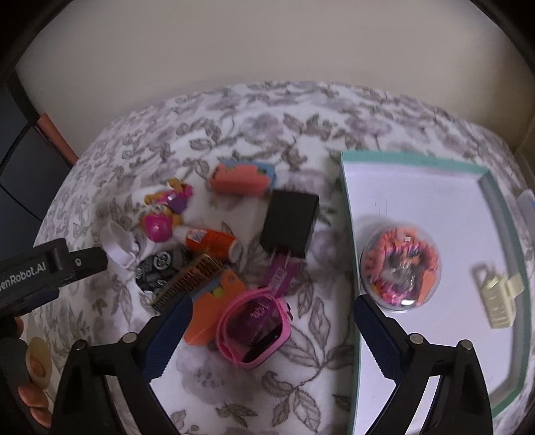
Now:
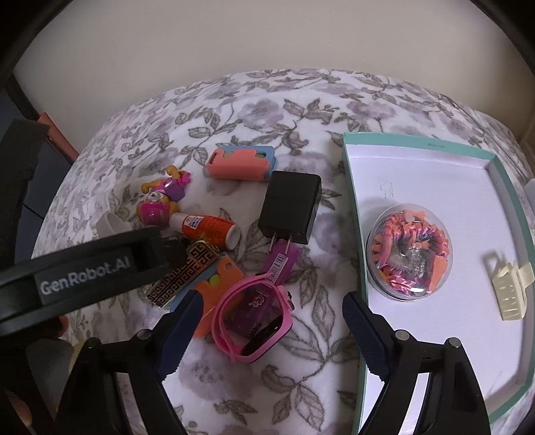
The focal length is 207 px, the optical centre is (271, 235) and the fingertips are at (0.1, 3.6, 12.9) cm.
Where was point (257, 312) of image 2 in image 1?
[258, 322]
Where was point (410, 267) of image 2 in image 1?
[400, 281]
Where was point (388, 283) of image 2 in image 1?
[380, 297]
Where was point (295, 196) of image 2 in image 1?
[295, 215]
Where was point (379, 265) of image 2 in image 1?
[371, 279]
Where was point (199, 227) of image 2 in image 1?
[202, 241]
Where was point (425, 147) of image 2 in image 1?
[419, 164]
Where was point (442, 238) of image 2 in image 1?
[432, 254]
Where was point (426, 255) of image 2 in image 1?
[416, 270]
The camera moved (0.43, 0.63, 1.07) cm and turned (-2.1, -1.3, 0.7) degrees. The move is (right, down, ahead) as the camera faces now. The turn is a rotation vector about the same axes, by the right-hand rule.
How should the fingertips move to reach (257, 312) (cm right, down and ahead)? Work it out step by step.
Match in image 1: (258, 322)
Lens distortion: small
Corrected for the turn = (258, 322) rotated by (2.1, 1.3, -0.7) degrees = (264, 313)
Parallax in x = 264 - 257 = 7 px, too small to triangulate
Depth by eye: about 14.2 cm
Right of the camera: about -1.0 cm
Down from the camera: about 5.5 cm
Offset = (right, down, depth) - fingertips = (-1.0, 5.5, 14.2) - (0.1, 3.6, 12.9) = (-1.1, 1.9, 1.3) cm
Would closing now pinch that exact spot? no
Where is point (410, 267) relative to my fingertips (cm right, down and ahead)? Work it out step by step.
Match in image 1: (400, 281)
Lens distortion: too large to triangulate
Depth by eye: about 11.6 cm
Right of the camera: about 9.4 cm
Down from the camera: about 2.1 cm
Offset = (right, down, depth) - fingertips = (9.4, 2.1, 11.6) - (0.1, 3.6, 12.9) = (9.3, -1.5, -1.3) cm
Would closing now pinch that exact spot? no
